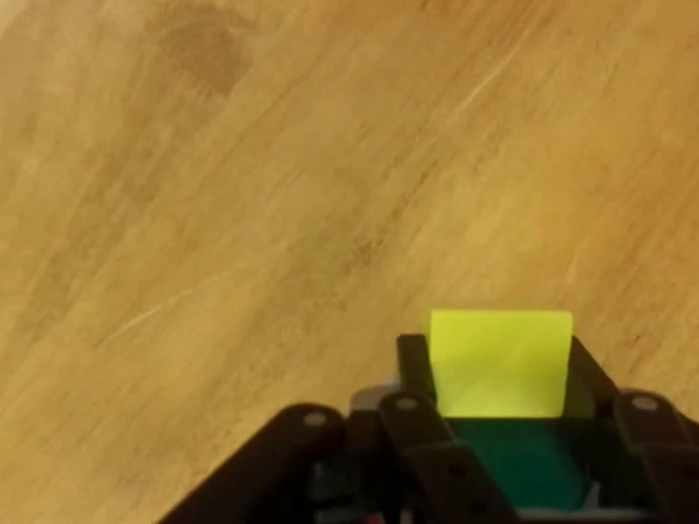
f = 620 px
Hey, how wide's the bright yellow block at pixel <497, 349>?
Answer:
About 3.4 cm
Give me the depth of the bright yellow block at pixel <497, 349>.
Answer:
About 15.3 cm
